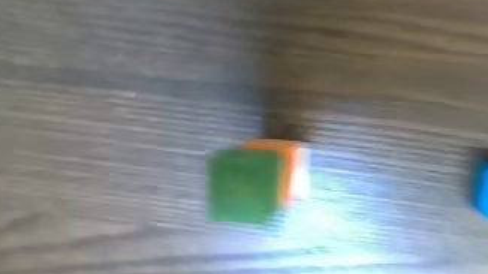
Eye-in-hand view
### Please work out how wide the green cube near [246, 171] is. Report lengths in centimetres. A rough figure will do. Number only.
3

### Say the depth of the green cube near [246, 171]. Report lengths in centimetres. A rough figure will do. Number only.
18

